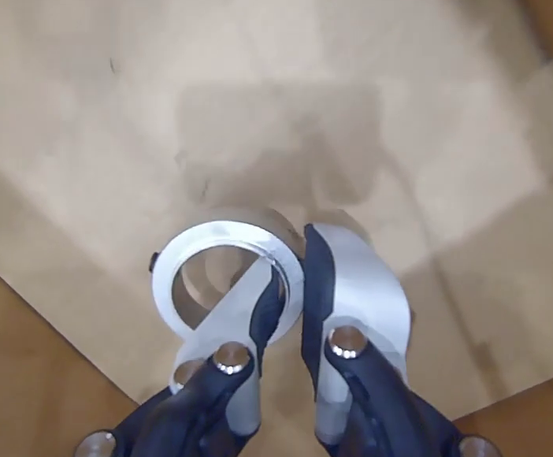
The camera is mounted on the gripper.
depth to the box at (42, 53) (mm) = 133
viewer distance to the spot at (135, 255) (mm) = 154
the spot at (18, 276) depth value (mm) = 167
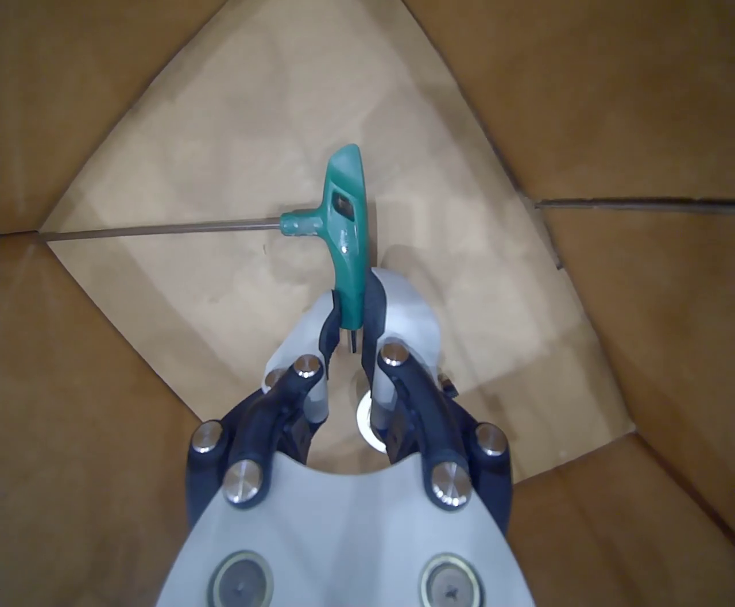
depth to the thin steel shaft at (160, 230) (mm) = 135
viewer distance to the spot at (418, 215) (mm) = 121
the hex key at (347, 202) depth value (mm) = 102
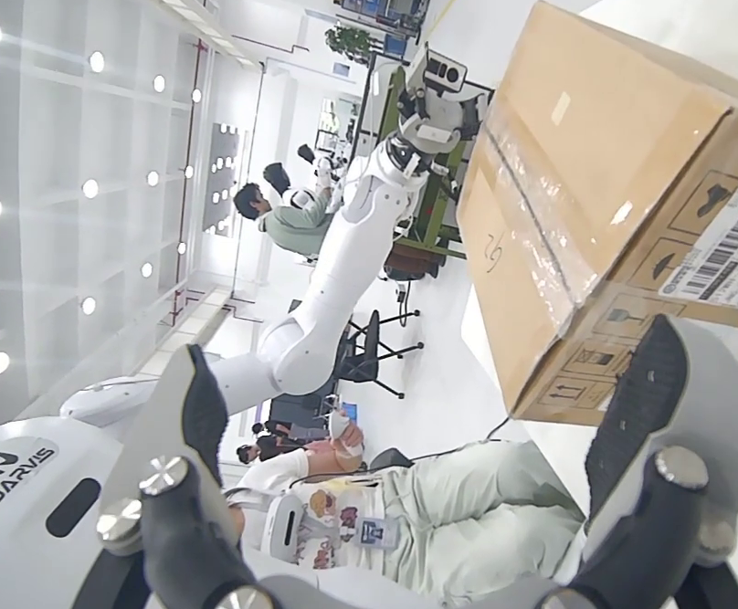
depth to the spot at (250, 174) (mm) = 6832
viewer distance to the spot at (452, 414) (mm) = 2377
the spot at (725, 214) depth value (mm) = 192
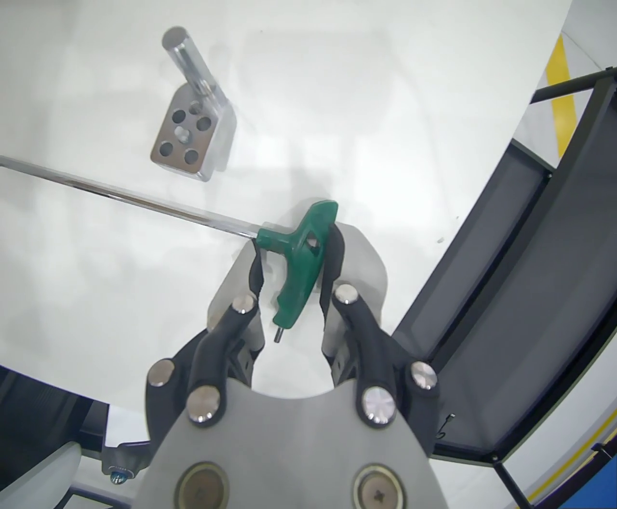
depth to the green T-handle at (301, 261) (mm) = 117
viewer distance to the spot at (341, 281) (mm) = 93
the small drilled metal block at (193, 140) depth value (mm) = 91
